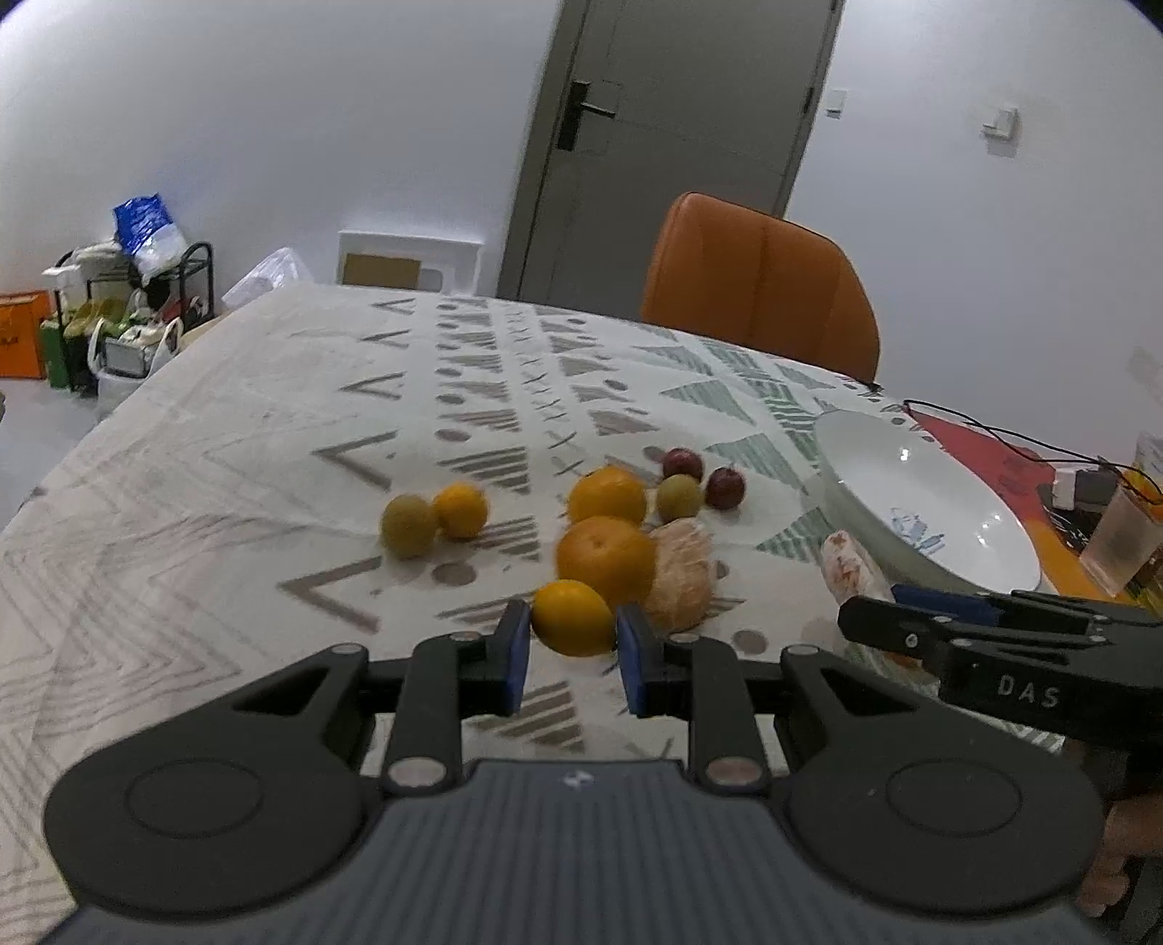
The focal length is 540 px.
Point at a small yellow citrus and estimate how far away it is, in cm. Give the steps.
Location: (573, 618)
Edge pixels: (571, 580), (575, 657)
Size in pixels = √((575 − 571)² + (657 − 580)²) = 77 px
Real size ≈ 2.2 cm
Depth = focal length × real size / size in pixels = 540 × 2.2 / 77 = 15.4 cm
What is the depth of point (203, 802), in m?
0.044
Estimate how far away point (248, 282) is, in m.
1.298
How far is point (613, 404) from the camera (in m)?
0.368
